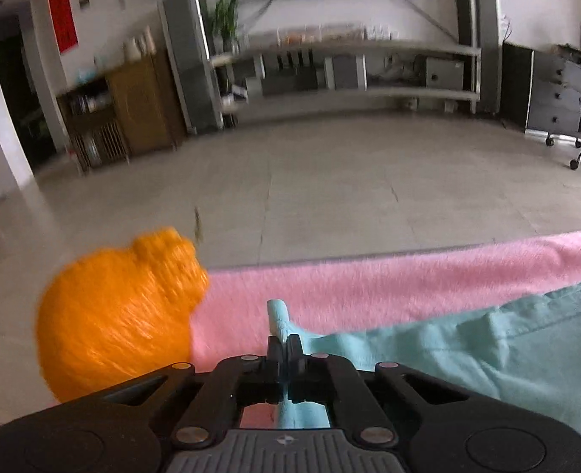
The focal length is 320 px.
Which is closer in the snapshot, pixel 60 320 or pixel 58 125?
pixel 60 320

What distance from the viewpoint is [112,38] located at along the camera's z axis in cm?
162.2

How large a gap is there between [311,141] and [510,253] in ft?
4.732

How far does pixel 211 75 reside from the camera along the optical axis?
1686 millimetres

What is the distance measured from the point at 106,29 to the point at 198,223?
179.5 cm

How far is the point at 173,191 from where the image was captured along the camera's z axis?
4.398ft

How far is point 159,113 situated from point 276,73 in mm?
743

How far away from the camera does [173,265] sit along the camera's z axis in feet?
0.493

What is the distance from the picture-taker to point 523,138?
4.874ft

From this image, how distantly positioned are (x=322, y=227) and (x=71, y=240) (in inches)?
42.91

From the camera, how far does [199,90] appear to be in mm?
1743

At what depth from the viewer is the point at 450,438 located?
0.050m

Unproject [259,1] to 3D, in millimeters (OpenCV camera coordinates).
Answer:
(-182, -1467, 1561)

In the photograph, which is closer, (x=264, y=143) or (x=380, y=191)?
(x=380, y=191)

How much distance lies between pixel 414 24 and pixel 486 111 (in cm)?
74.8

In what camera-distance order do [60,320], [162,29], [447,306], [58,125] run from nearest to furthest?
1. [60,320]
2. [447,306]
3. [162,29]
4. [58,125]

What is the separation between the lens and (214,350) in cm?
19.4

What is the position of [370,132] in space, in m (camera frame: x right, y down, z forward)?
(0.427, -0.567, 1.611)

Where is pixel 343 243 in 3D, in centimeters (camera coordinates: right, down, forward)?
(14.9, 1.9, 88.6)

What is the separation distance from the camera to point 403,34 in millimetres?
1634

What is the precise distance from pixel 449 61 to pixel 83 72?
2504 millimetres

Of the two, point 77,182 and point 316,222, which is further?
point 77,182

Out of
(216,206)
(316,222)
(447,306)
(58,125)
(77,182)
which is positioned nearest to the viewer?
(447,306)
